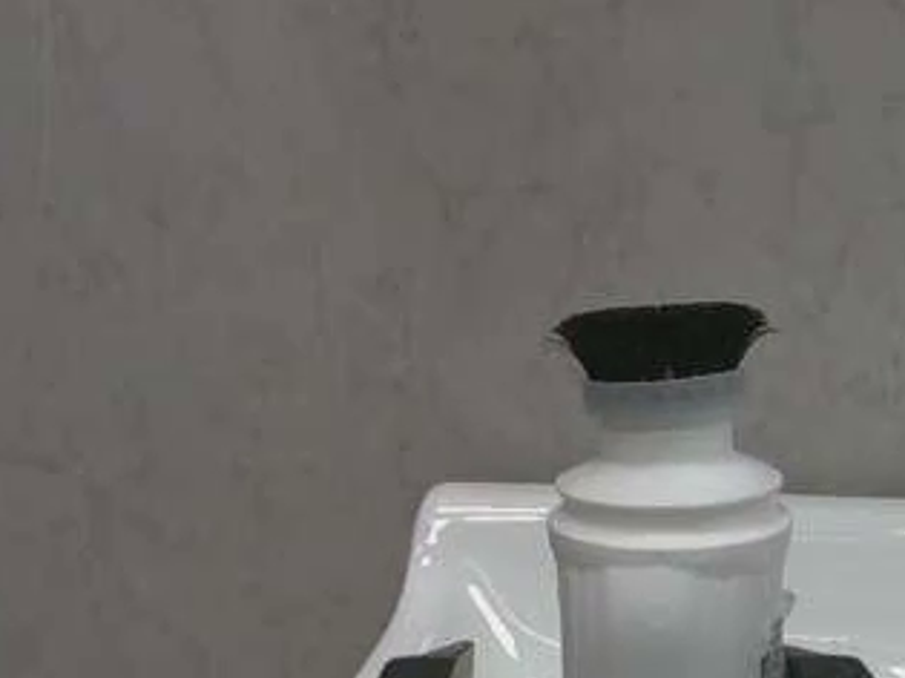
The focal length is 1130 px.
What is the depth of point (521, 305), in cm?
38.1
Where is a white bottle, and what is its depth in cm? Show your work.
Pixel: (665, 527)
Opposite edges: (555, 555), (782, 555)
Size in the image = 782 − 555 = 227 px
Real size ≈ 3.5 cm
Distance = focal length × real size / size in the image = 1130 × 3.5 / 227 = 17.4 cm
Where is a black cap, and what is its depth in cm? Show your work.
Pixel: (633, 340)
Opposite edges: (571, 347), (757, 337)
Size in the image = √((757 − 571)² + (347 − 337)²) = 186 px
Real size ≈ 2.9 cm
Distance = focal length × real size / size in the image = 1130 × 2.9 / 186 = 17.6 cm
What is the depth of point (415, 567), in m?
0.347
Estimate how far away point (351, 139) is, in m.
0.379
